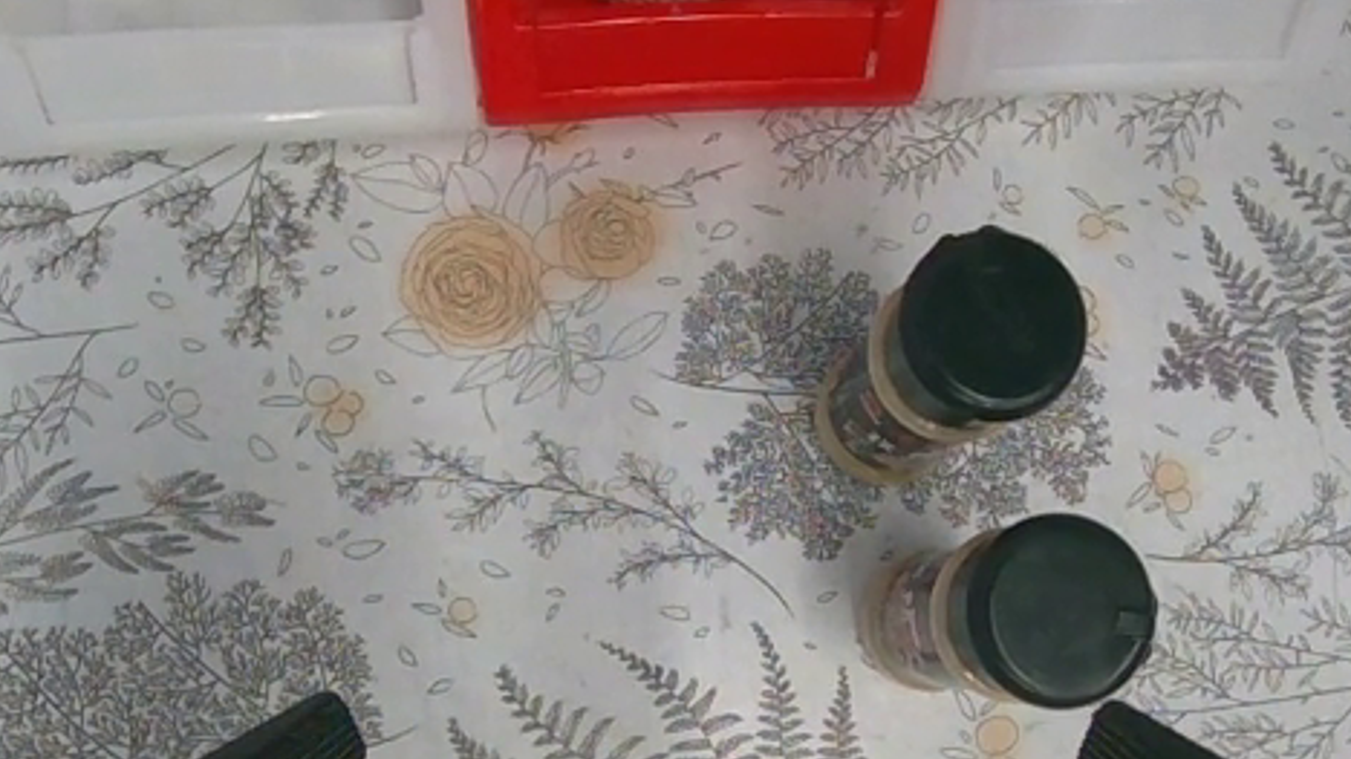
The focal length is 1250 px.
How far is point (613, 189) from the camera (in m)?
0.359
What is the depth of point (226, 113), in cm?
31.2
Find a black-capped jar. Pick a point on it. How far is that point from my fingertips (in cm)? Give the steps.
Where the fingertips would meet: at (724, 721), depth ≈ 14.9 cm
Black-capped jar: at (968, 356), depth ≈ 25.7 cm
Forward = object depth - fingertip depth = 25.7 - 14.9 = 10.8 cm
Right of the fingertips ≈ 4.9 cm
Down from the fingertips ≈ -6.2 cm
Distance = √(forward² + right² + down²) = √(10.8² + 4.9² + (-6.2)²) = 13.4 cm
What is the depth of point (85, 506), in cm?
33.3
